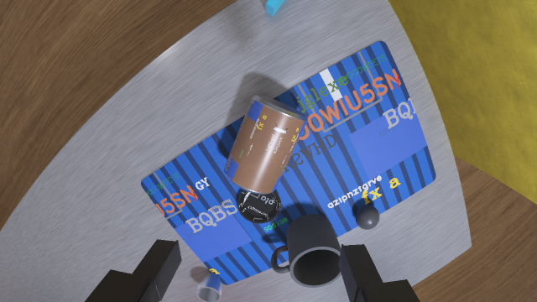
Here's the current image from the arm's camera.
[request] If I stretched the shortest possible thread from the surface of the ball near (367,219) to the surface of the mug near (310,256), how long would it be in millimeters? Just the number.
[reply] 38
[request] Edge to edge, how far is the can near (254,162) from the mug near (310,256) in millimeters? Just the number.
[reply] 80
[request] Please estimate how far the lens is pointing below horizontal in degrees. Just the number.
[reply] 73
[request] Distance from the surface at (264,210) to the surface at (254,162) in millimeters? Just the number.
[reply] 129
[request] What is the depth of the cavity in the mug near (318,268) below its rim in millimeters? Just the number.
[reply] 83
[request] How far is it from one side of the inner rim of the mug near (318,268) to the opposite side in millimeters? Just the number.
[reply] 70
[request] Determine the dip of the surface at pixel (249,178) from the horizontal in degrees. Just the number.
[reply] 6
